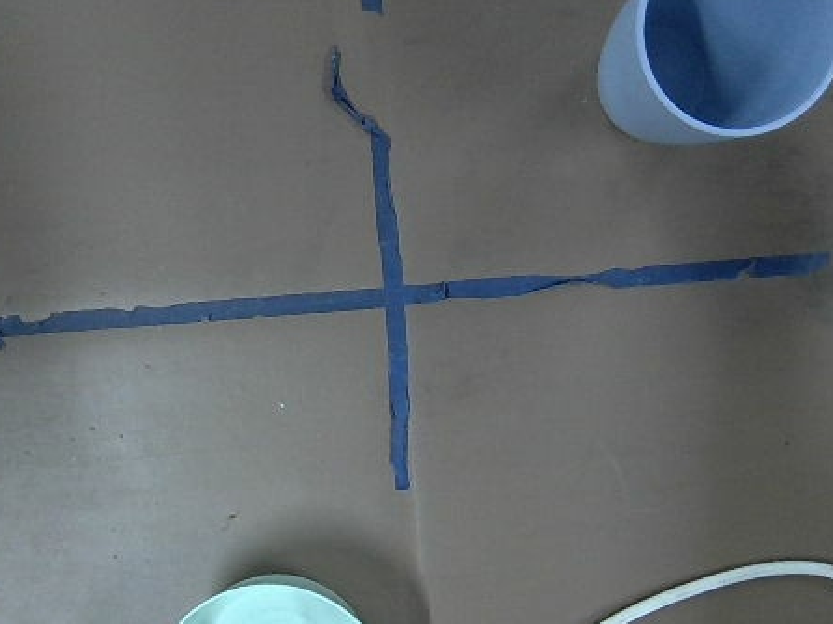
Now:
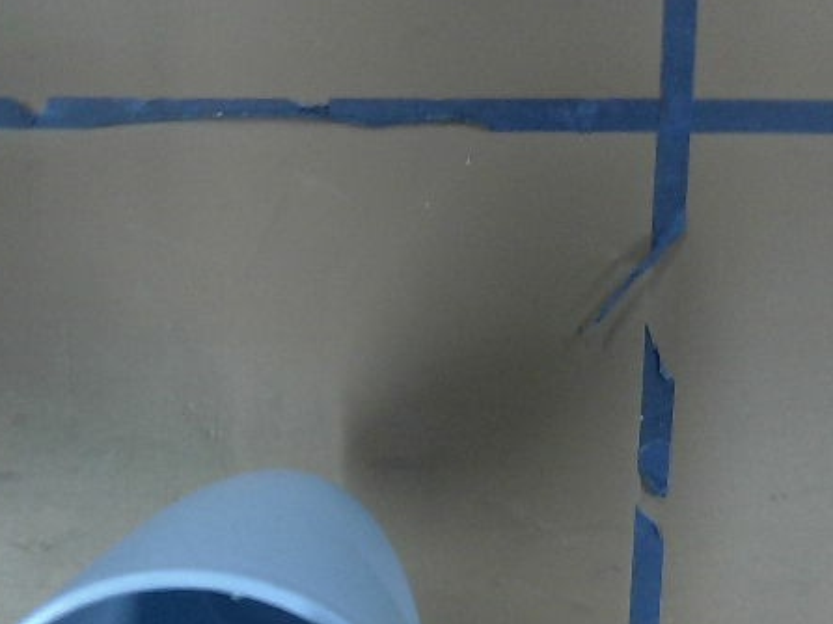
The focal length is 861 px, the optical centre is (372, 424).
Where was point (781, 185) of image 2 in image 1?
out of view
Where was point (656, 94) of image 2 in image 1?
out of view
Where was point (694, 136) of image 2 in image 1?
out of view
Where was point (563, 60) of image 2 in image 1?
out of view
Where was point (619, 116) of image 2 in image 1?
out of view
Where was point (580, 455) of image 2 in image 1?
out of view
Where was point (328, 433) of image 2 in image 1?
out of view
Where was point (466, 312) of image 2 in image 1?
out of view
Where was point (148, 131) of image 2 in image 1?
out of view
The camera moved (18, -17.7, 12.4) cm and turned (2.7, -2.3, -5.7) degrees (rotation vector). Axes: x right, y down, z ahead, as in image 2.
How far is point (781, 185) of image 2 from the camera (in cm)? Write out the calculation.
Same point in image 1: out of view, so can't triangulate
Depth ≈ 26.2 cm
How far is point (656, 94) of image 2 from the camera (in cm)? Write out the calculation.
Same point in image 1: out of view, so can't triangulate
Depth ≈ 26.0 cm
